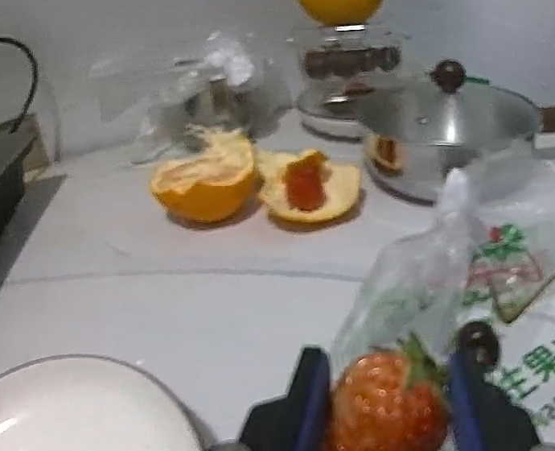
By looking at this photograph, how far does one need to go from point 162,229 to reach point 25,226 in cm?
18.4

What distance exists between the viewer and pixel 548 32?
65.6 centimetres

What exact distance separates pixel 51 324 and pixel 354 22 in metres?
0.405

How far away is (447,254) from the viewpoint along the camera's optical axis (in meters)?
0.252

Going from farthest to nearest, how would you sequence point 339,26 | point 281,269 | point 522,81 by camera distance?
1. point 522,81
2. point 339,26
3. point 281,269

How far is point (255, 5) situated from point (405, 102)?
28.2cm

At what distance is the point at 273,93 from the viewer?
61.3 cm

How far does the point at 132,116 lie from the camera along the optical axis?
638 millimetres

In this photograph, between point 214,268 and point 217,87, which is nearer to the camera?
point 214,268

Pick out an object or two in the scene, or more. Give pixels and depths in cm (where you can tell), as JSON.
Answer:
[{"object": "white plate", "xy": [68, 391], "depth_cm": 25.3}, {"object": "lidded steel pot", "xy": [446, 142]}, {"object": "halved orange peel", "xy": [205, 182], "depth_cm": 38.9}, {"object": "red strawberry", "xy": [382, 419], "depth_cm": 10.3}]

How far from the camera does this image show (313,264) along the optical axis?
1.176 feet

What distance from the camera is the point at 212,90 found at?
505 mm

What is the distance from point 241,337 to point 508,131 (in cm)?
28.9

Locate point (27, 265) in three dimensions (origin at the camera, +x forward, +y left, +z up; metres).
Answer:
(0.422, 0.239, -0.034)

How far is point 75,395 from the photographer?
0.252 meters

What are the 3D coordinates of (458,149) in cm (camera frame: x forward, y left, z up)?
(36.5, -14.1, 6.1)

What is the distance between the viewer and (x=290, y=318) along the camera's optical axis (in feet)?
1.031

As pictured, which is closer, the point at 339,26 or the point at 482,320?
the point at 482,320
